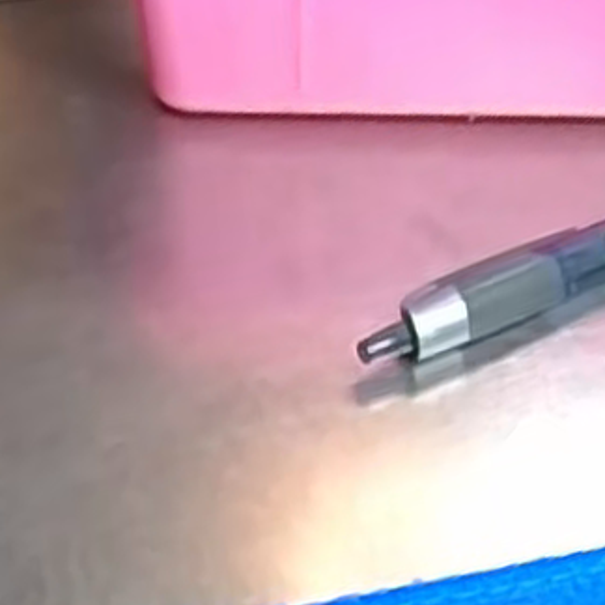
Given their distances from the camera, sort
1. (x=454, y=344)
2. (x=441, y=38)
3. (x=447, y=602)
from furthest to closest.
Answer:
(x=441, y=38), (x=454, y=344), (x=447, y=602)

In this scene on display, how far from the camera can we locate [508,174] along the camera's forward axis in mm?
294

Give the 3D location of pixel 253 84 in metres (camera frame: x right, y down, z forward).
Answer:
(-0.011, -0.047, 0.289)

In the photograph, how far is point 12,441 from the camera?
0.233m

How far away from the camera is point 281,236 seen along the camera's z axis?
10.62 inches

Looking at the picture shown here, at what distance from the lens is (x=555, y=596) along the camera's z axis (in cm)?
20.7

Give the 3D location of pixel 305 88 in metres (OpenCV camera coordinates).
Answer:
(0.001, -0.046, 0.292)

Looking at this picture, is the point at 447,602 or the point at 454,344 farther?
the point at 454,344

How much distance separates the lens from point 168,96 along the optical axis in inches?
11.57

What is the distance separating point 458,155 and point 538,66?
0.026 meters

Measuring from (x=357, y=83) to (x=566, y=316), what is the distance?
7.1cm

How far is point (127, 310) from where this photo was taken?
0.254 meters

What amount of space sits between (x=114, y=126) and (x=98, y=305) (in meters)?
0.058

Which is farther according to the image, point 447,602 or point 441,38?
point 441,38

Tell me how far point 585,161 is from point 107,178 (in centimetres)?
10.4

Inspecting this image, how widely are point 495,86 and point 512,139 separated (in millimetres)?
14

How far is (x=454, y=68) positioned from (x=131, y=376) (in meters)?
0.100

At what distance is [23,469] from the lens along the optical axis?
0.231 m

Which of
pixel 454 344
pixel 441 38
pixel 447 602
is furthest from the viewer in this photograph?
pixel 441 38

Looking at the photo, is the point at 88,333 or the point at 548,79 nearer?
the point at 88,333

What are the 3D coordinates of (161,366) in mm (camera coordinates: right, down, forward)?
(-25, 12, 244)

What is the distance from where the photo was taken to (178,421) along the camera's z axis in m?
0.236

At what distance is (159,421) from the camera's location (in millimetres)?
236
